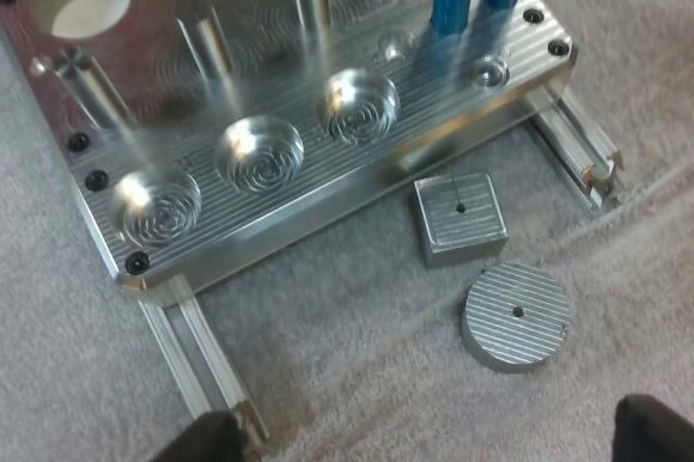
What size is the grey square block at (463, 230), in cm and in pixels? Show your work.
Real span: about 4.2 cm
Endpoints: (454, 177), (468, 260)
Span in the image = sqrt((468 - 454)^2 + (260 - 177)^2) = 84 px
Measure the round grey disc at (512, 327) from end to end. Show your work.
Real span: about 5.2 cm
Endpoints: (498, 371), (533, 268)
Span in the image = sqrt((533 - 498)^2 + (371 - 268)^2) = 109 px
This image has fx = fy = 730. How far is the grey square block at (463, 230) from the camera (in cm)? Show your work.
Distance from the camera = focal length * real span / span in the image = 730 * 4.2 / 84 = 36.5 cm
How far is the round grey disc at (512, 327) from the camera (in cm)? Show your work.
Distance from the camera = focal length * real span / span in the image = 730 * 5.2 / 109 = 34.8 cm
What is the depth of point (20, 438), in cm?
34.6
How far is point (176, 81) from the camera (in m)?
0.351
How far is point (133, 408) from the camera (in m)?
0.351
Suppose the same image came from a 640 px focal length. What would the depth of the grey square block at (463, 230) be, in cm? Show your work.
Distance from the camera = focal length * real span / span in the image = 640 * 4.2 / 84 = 32.0 cm
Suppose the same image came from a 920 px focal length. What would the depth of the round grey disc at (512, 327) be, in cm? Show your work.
Distance from the camera = focal length * real span / span in the image = 920 * 5.2 / 109 = 43.9 cm
